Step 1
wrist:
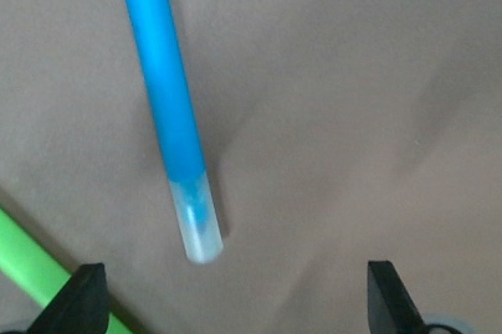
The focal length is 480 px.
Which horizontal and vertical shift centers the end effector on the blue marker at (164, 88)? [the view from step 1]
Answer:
Left 1.1 in, up 2.4 in.
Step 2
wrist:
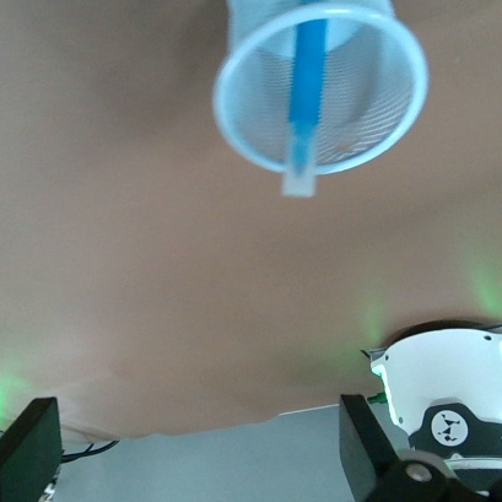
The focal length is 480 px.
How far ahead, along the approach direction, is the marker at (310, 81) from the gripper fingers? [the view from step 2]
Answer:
Roughly 3.3 in.
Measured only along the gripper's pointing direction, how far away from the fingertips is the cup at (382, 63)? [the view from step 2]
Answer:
Roughly 3.3 in.
